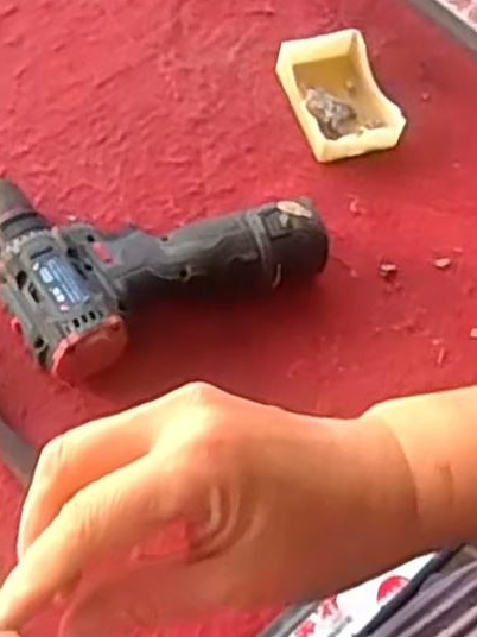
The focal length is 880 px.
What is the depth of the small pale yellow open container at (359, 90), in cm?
66.4
